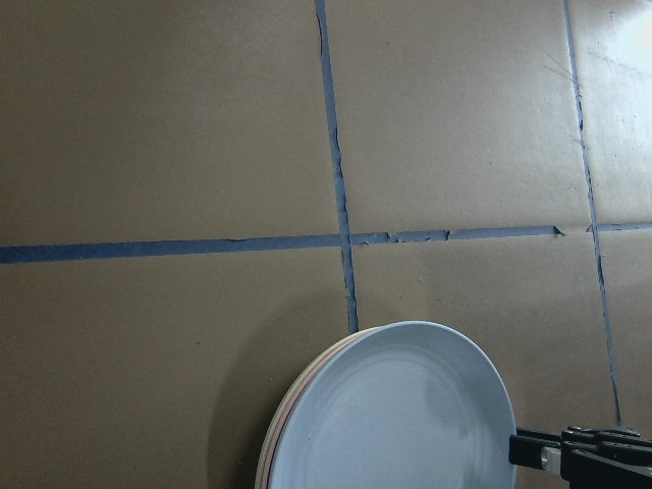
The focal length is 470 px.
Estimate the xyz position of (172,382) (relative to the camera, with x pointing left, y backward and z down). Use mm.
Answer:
(102, -316, 90)

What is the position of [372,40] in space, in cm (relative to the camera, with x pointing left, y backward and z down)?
(-4.3, -44.3, -19.4)

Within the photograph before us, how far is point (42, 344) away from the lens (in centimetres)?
27.9

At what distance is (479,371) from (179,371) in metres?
0.25

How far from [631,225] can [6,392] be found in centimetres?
74.0

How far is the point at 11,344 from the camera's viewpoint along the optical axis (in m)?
0.27

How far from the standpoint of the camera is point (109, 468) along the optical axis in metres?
0.29

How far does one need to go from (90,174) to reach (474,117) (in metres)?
0.38

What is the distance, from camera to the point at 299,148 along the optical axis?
0.39 meters

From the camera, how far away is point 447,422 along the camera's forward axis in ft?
1.36

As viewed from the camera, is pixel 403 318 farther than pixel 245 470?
Yes

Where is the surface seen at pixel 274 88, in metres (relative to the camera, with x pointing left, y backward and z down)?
(0.042, -0.381, -0.128)

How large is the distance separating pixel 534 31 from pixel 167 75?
0.47m

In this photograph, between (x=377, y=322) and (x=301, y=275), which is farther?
(x=377, y=322)

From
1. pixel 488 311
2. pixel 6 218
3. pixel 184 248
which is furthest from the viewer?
pixel 488 311

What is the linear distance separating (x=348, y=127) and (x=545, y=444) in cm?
31.3

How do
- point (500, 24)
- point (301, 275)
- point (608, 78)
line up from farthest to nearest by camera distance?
1. point (608, 78)
2. point (500, 24)
3. point (301, 275)

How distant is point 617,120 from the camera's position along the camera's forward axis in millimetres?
679

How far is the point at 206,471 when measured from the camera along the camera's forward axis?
1.052 feet

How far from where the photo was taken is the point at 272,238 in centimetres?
36.6

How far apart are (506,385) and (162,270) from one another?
14.40 inches

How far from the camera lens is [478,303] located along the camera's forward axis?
1.577ft

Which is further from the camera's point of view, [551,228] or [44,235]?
[551,228]
